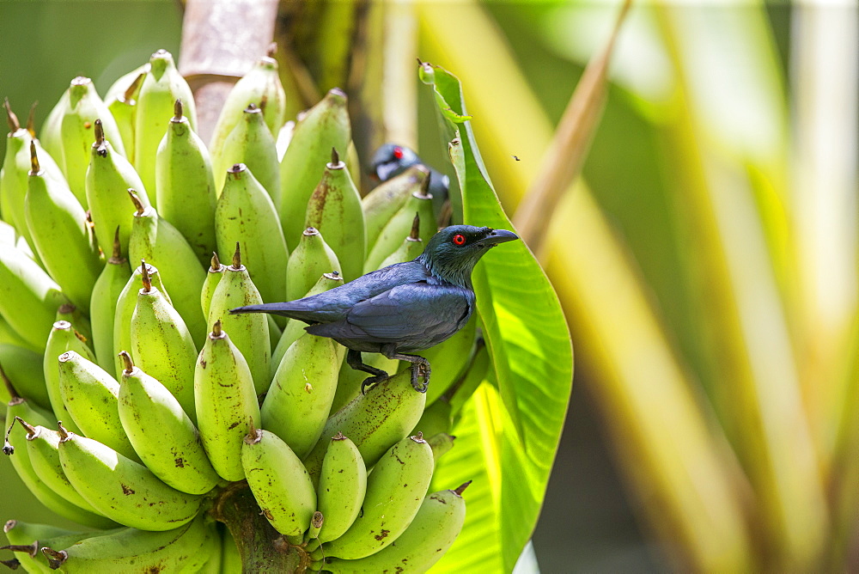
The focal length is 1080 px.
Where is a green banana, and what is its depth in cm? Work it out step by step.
Location: (60, 234)
Edge pixels: (31, 141), (88, 311)
Size in the image = √((88 − 31)² + (311 − 141)²) = 179 px
Physical size ≈ 12.3 cm
Depth = focal length × physical size ÷ size in the image = 1080 × 12.3 ÷ 179 = 74.2 cm
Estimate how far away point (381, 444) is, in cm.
67.6
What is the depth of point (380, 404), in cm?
66.4
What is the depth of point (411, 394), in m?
0.664
